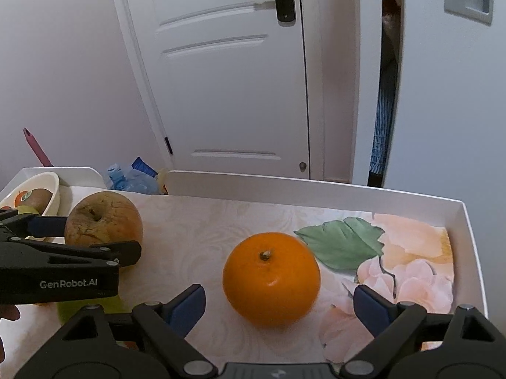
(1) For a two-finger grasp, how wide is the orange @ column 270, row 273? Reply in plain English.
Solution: The span of the orange @ column 270, row 273 from edge to edge is 5.7 centimeters.
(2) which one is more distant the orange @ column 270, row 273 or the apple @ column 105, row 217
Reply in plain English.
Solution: Of the two, the orange @ column 270, row 273 and the apple @ column 105, row 217, the farther is the apple.
